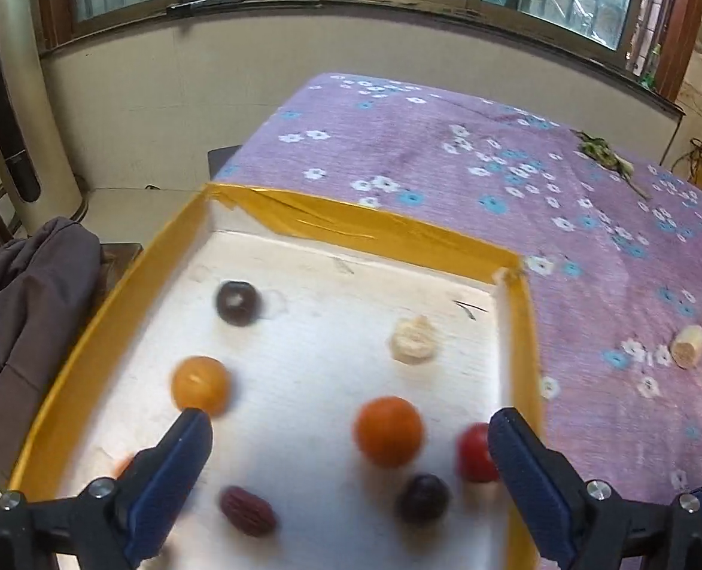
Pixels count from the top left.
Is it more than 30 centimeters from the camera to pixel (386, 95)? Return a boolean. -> true
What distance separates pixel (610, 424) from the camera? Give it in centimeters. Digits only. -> 19.1
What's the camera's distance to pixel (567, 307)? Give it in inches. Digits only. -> 10.2
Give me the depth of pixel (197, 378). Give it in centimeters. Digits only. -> 16.3
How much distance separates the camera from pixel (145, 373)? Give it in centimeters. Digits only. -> 18.5
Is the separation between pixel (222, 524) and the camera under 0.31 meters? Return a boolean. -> true
